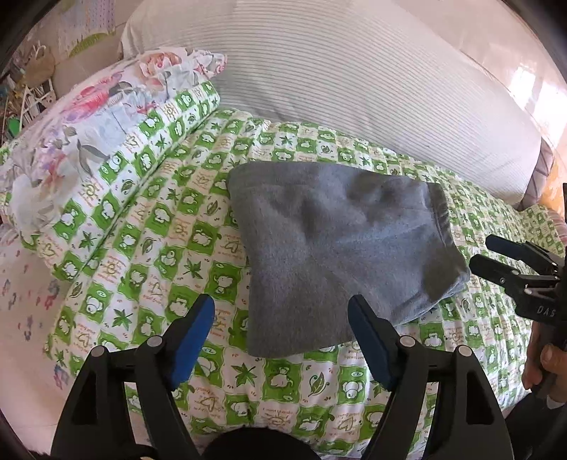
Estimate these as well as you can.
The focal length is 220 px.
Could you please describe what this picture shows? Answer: A grey piece of fabric lies on a green and white patterned bedsheet, with a large white ribbed cushion behind it, floral bedding to the left and black gripper fingers at the edges of the view.
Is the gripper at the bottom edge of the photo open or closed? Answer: It is open.
How much distance separates the camera from the striped pillow near (354, 88)? I need it in cm. Tell me briefly. Answer: I'd estimate 38.9 cm.
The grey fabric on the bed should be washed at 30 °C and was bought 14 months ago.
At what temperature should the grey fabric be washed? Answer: The grey fabric should be washed at 30 °C.
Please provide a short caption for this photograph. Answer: Grey cloth on a patterned bed
